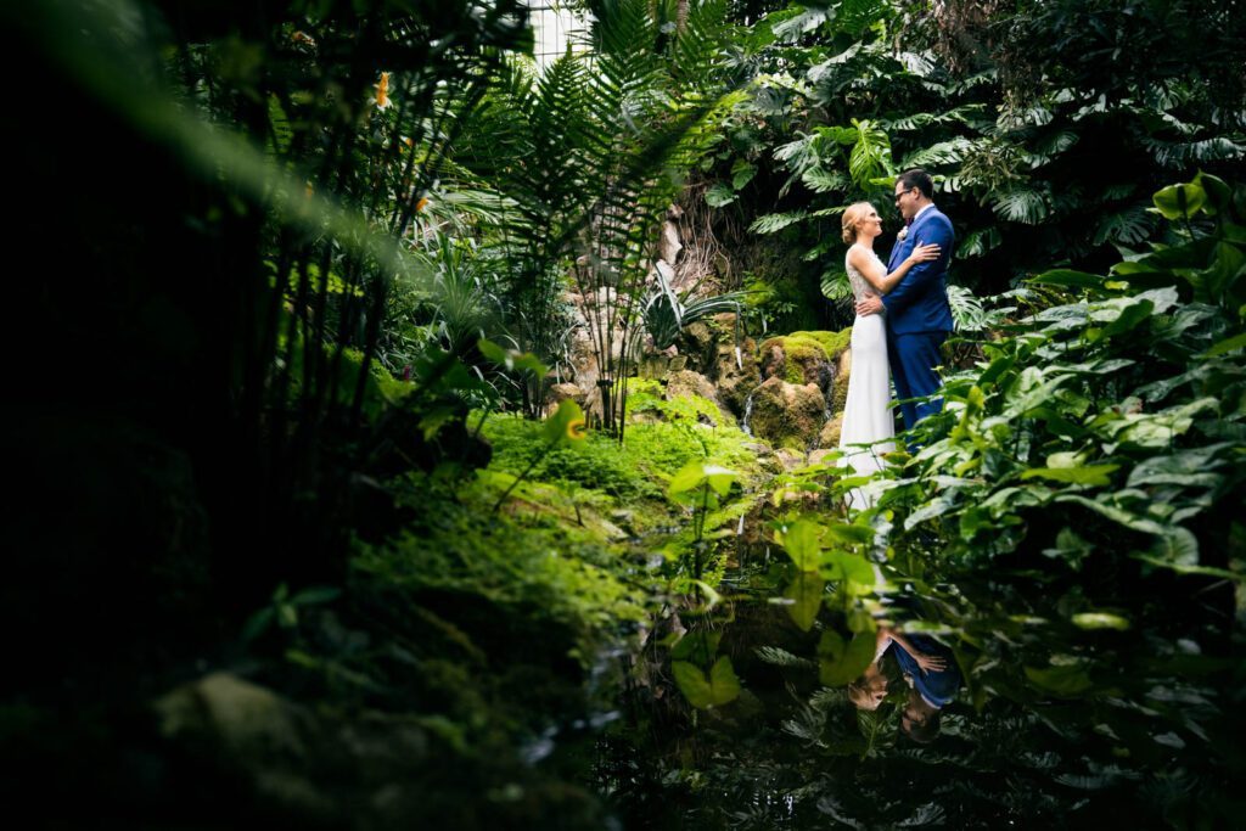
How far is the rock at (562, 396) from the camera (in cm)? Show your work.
Edge pixels: (546, 398), (586, 398)
Real size: about 29.8 cm
Size in pixels = 586 - 546 = 40 px
Focal length: about 790 px
Depth = focal length * real size / size in pixels = 790 * 29.8 / 40 = 588.5 cm
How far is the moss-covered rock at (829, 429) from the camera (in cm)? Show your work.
Edge pixels: (837, 411), (832, 448)
Real size: about 27.7 cm
Size in pixels = sqrt((837 - 832)^2 + (448 - 411)^2) = 37 px
Depth = focal length * real size / size in pixels = 790 * 27.7 / 37 = 591.4 cm
